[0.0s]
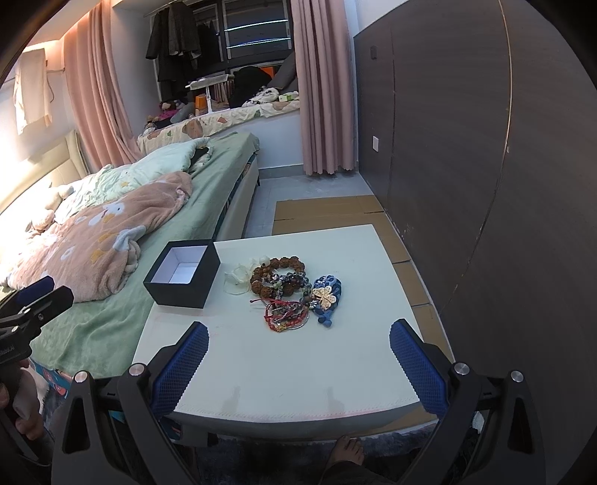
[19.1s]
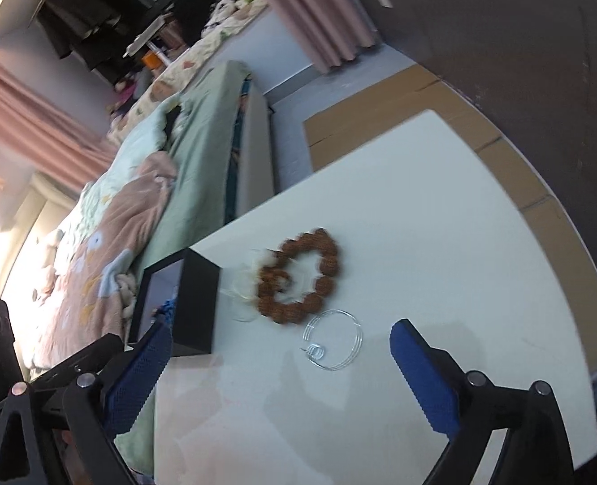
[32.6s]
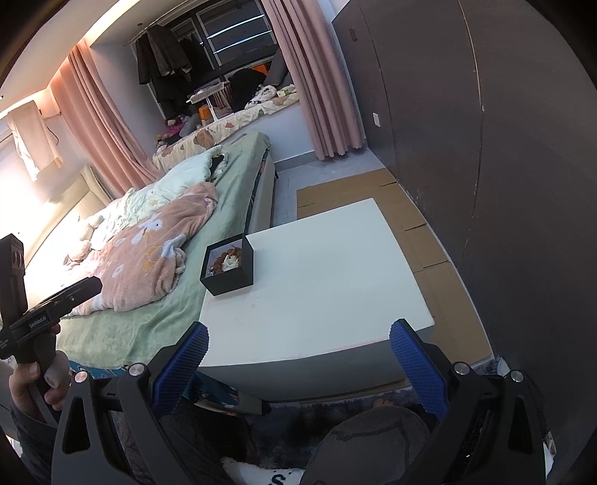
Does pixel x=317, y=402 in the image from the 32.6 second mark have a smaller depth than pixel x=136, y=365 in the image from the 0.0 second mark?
No
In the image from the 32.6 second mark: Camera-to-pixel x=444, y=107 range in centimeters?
51.4
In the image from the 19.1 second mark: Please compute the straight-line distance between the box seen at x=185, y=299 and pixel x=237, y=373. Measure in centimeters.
9.6
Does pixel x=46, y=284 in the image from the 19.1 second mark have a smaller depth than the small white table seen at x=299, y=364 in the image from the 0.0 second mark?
No
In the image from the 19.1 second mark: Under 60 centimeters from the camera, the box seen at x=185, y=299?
Yes
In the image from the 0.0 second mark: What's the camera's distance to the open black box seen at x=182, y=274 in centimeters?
42.2
